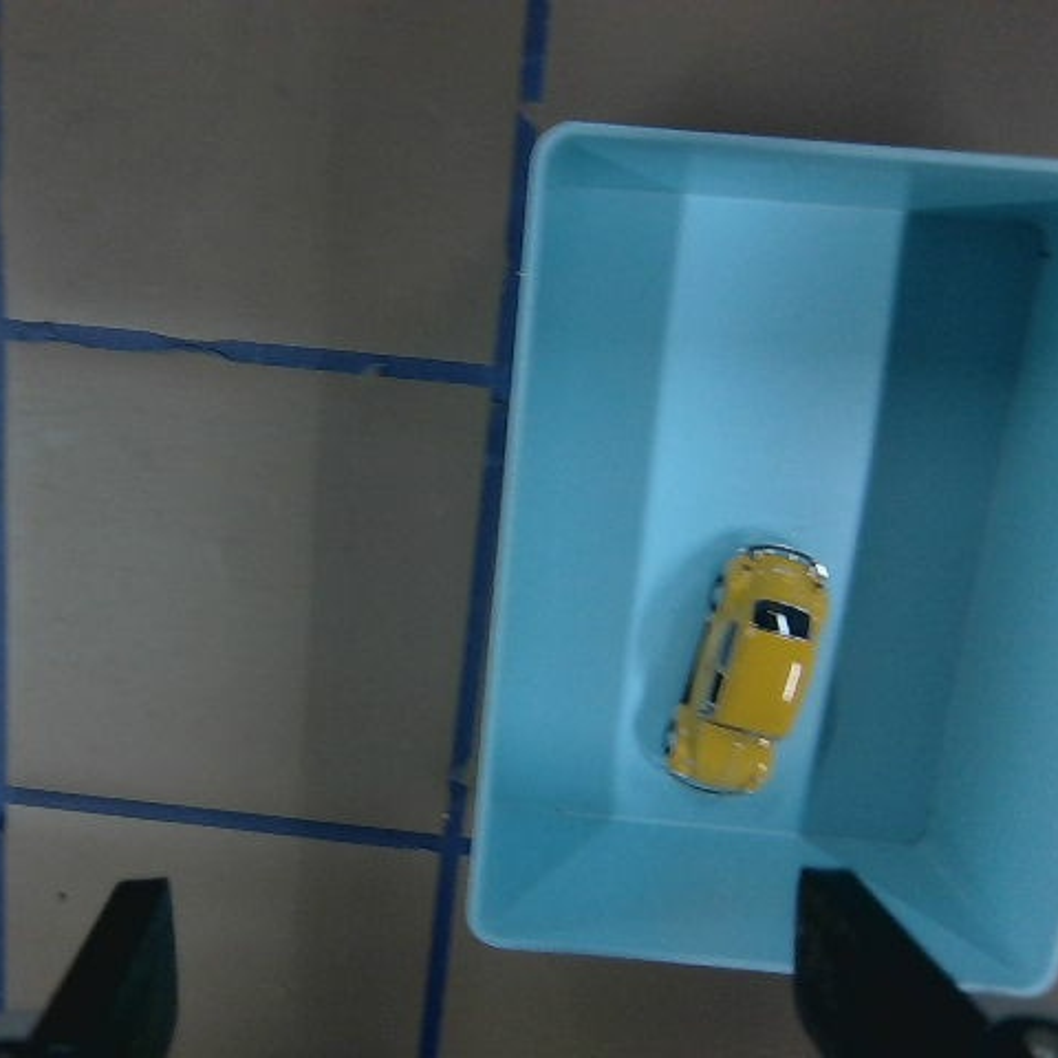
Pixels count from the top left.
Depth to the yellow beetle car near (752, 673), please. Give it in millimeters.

450 millimeters or so.

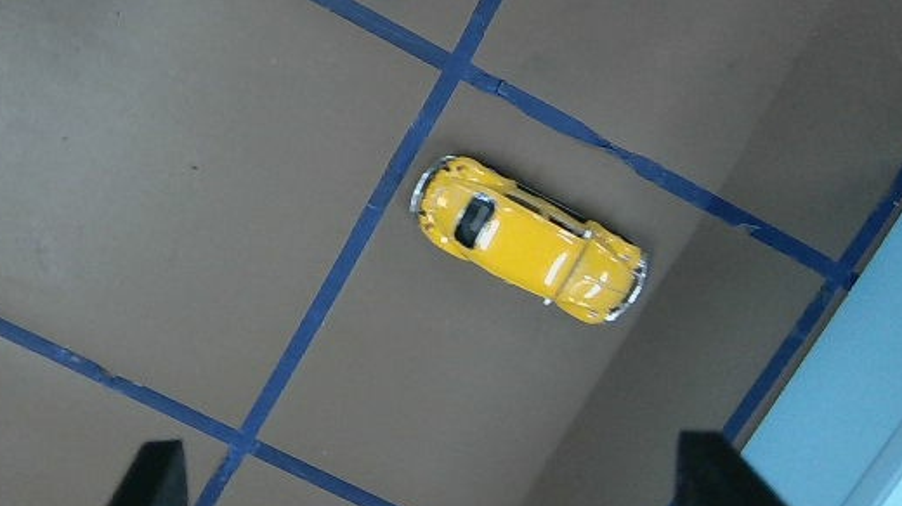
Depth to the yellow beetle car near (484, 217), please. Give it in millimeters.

409 millimeters or so.

